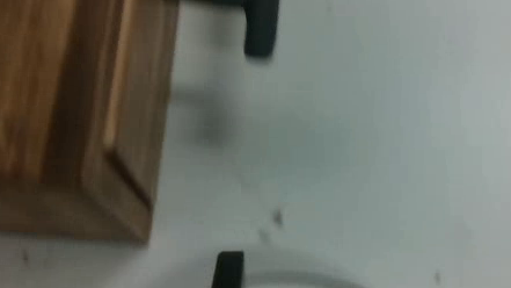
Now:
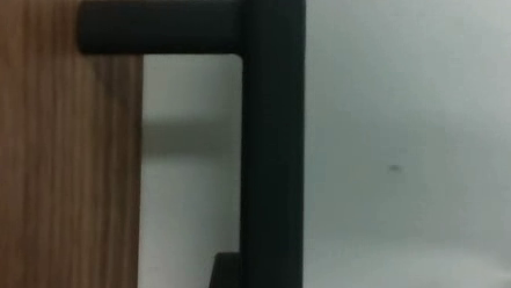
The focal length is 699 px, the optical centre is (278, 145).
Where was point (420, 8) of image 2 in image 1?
out of view
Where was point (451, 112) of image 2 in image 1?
out of view
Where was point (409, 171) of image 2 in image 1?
out of view
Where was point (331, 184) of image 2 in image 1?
out of view
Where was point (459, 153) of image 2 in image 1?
out of view
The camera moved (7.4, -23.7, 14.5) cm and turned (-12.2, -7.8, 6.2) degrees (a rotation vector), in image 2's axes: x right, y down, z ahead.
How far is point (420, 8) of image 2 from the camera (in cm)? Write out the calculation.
Match in image 1: out of view, so can't triangulate
Estimated depth ≈ 23.8 cm
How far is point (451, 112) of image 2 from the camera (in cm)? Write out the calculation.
Match in image 1: out of view, so can't triangulate
Estimated depth ≈ 23.3 cm
